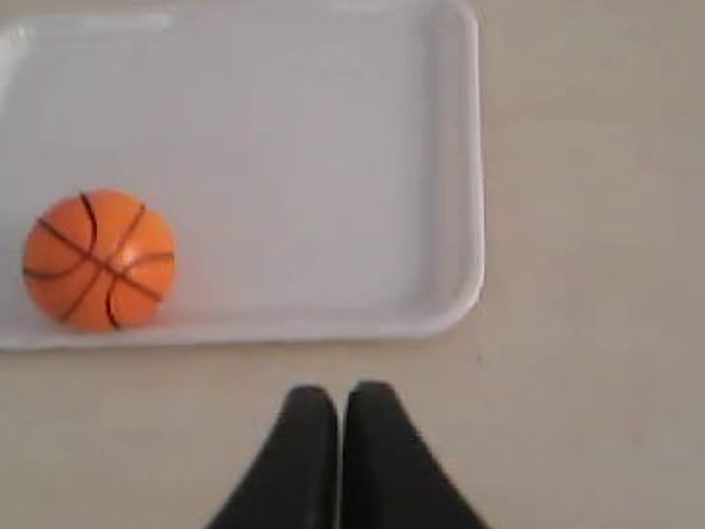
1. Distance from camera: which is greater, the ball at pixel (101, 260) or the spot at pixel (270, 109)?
spot at pixel (270, 109)
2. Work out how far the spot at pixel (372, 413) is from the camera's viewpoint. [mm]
110
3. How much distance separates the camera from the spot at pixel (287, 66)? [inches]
19.0
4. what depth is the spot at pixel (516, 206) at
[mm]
417
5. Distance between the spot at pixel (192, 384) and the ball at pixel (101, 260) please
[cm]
7.0
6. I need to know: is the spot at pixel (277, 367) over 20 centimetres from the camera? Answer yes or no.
yes
